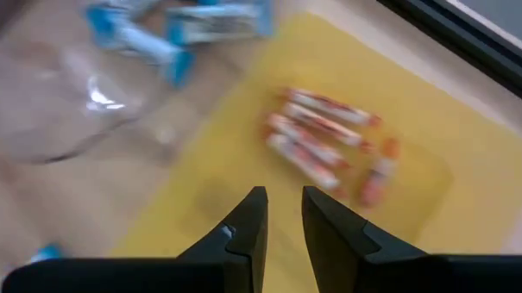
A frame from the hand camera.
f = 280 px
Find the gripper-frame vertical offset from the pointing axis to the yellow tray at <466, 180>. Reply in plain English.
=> In the tool frame, the vertical correction needed to align with the yellow tray at <466, 180> is 1.7 inches down.
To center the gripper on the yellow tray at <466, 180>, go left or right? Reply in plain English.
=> The lateral correction needed for the yellow tray at <466, 180> is to the right.
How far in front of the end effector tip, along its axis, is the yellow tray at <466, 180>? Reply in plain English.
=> Measured along the approach axis, the fingertips are short of the yellow tray at <466, 180> by 4.1 inches.
